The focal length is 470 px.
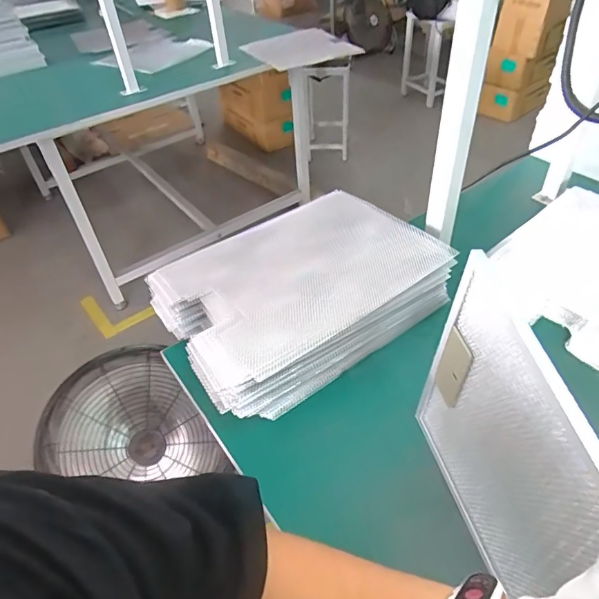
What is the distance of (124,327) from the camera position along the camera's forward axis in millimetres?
1740

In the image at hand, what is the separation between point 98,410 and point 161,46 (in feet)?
4.326

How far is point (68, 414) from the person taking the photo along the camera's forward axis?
3.355 feet

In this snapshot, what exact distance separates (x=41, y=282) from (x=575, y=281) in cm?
192.6

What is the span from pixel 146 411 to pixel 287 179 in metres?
1.480

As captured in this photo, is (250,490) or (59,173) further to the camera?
(59,173)

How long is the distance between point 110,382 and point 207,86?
97.7 centimetres

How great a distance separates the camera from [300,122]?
1988 millimetres

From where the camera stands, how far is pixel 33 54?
61.74 inches

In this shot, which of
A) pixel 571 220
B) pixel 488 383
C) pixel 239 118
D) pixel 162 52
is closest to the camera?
pixel 488 383

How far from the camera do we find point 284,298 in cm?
59.6

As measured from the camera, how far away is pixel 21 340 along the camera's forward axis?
1845 millimetres

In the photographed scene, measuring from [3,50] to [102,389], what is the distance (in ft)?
3.807

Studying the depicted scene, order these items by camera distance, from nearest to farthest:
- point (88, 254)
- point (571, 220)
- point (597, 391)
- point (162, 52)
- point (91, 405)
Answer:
point (597, 391) < point (571, 220) < point (91, 405) < point (162, 52) < point (88, 254)

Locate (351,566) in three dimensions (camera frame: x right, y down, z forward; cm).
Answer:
(3.7, 19.1, 33.4)

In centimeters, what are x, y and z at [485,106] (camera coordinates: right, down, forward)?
(101.9, -106.1, 257.3)

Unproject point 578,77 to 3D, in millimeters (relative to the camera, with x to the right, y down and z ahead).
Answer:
(459, -365, 772)

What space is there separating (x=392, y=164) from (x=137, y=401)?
6.269ft

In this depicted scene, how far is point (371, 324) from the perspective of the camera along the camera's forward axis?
588mm

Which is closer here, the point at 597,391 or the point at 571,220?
the point at 597,391

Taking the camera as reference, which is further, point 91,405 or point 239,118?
point 239,118

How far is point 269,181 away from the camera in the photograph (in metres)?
2.317

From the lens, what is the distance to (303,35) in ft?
4.862
